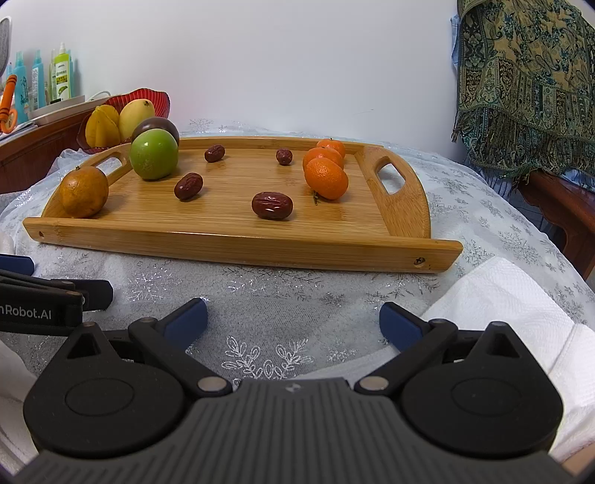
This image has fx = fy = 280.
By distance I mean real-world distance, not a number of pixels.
**Find the distance between the point at column 416, row 59 and the point at column 170, row 191. Reply in plain English.**
Estimated: 66.7 cm.

**Report the depth value at the point at column 450, row 266. Reply in plain English.**
It's roughly 19.1 cm from the lens.

**Distance of the point at column 339, row 187 relative to the point at column 450, row 266? Reply in plain English.**
approx 11.4 cm

**In this picture, how far from the camera is the point at column 338, row 382? Reply in plain English.**
About 5.7 cm.

**The point at column 170, row 191 — depth? Reply in plain English.**
Its depth is about 26.3 cm.

**So which is further, the point at column 481, row 144 or the point at column 293, row 228? Reply in plain English.**
Looks like the point at column 481, row 144.

**What is the depth value of the point at column 339, row 187? Reply in plain English.**
That's 23.5 cm.

**Work out how far the point at column 416, row 59 is from the camera's viewpoint. Reply in plain English.**
Close to 55.2 cm.

